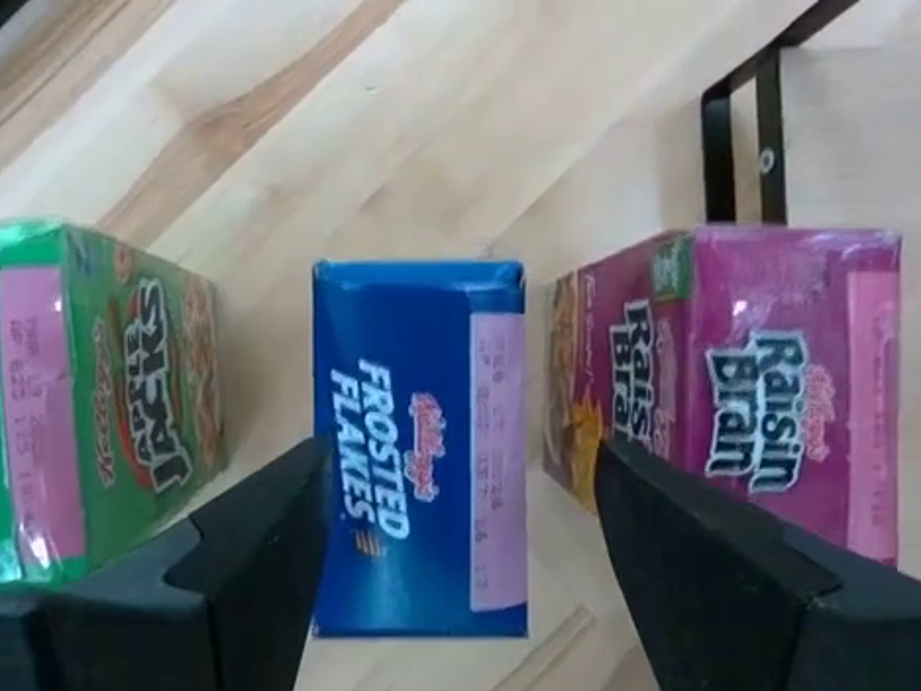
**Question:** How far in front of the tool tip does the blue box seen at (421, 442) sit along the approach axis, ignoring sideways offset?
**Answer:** 0.6 cm

